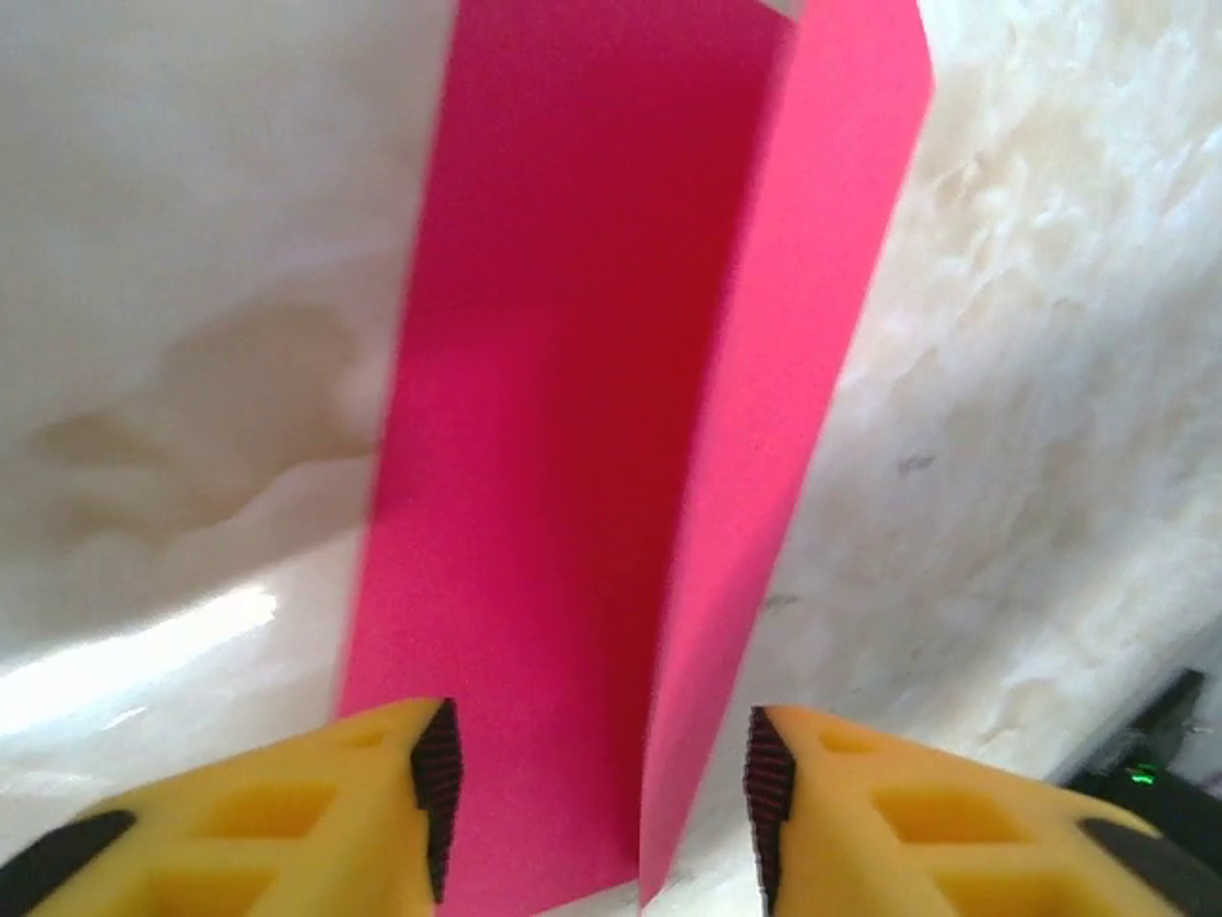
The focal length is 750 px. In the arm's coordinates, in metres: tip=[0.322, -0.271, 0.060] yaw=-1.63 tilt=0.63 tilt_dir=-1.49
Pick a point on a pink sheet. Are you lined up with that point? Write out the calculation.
Pink sheet: pixel (604, 419)
Going straight down, the gripper lands at: (454, 591)
Error right in the image ≈ 0.030 m
Error up in the image ≈ 0.026 m
Image right, in the arm's axes = (cos(yaw), sin(yaw)) = (cos(-1.63), sin(-1.63)) = (-0.059, -0.998)
Image up, in the arm's axes = (-sin(yaw), cos(yaw)) = (0.998, -0.059)
Move = error right · image right + error up · image up = 0.030 · (-0.059, -0.998) + 0.026 · (0.998, -0.059) = (0.024, -0.031) m
Goal = tip + move = (0.322, -0.271) + (0.024, -0.031) = (0.346, -0.302) m
Distance to move = √(0.024² + (-0.031)²) = 0.039 m
Lined up (within 0.02 m)? 0.039 ≥ 0.02, so no
